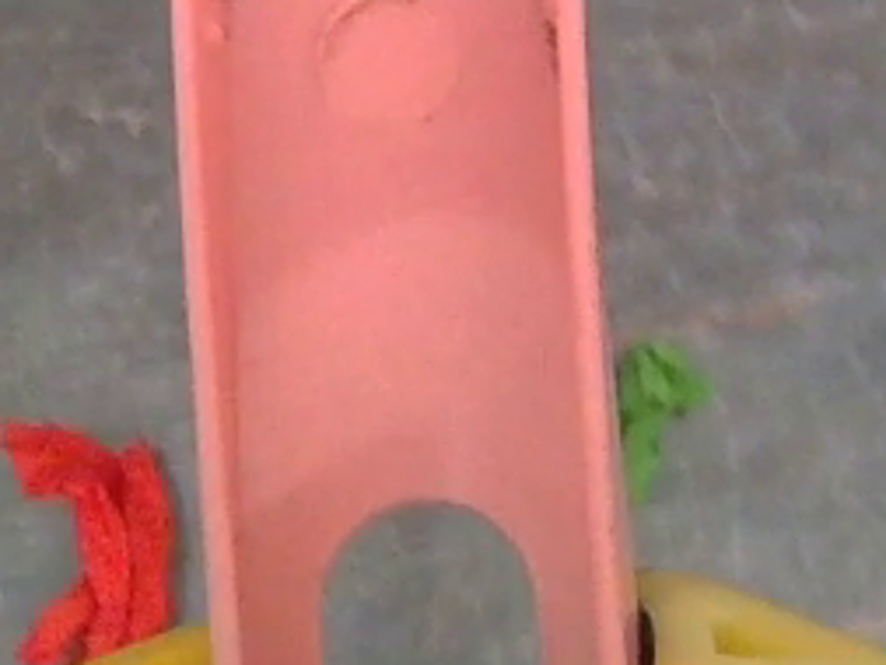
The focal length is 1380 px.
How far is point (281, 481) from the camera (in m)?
0.085
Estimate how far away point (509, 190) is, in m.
0.090
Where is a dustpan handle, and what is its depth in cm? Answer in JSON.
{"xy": [376, 19], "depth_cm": 9.3}
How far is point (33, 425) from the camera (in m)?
0.404
